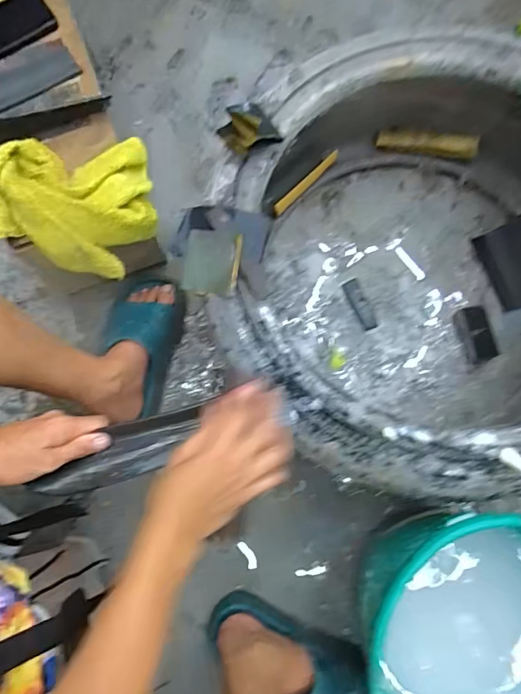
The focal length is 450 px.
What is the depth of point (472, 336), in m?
0.699
